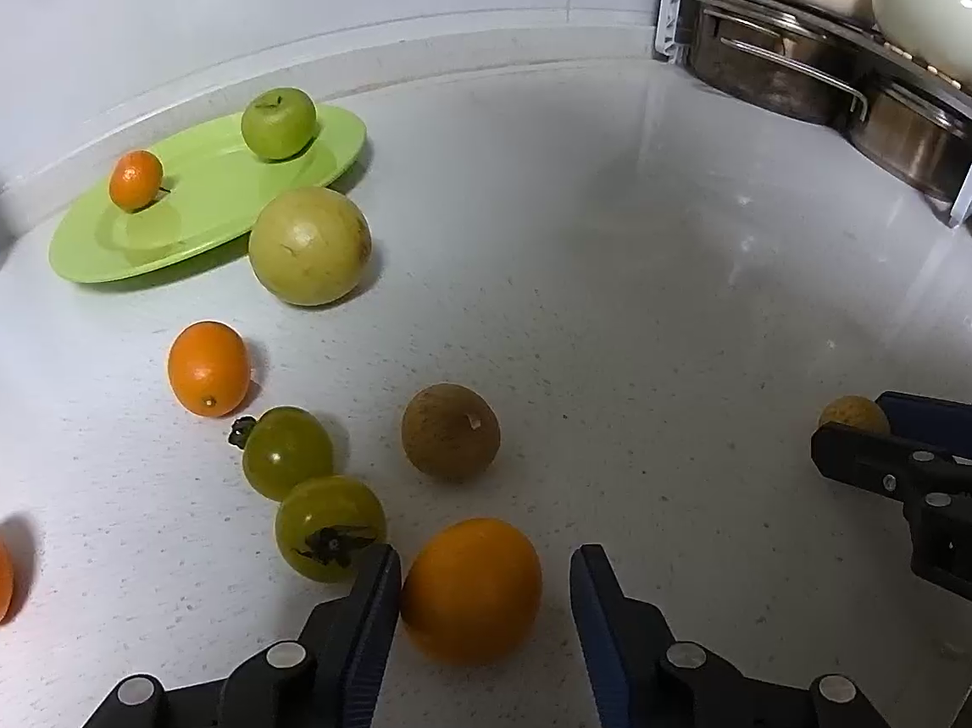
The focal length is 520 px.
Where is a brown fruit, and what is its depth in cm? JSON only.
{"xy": [451, 431], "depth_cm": 14.4}
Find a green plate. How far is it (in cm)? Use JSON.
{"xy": [186, 219], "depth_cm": 25.7}
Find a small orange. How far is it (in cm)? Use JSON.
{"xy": [136, 179], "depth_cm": 24.9}
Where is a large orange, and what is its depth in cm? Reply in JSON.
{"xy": [472, 590], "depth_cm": 10.4}
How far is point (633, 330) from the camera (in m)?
0.201
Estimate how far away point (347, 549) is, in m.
0.124
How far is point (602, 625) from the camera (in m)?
0.087
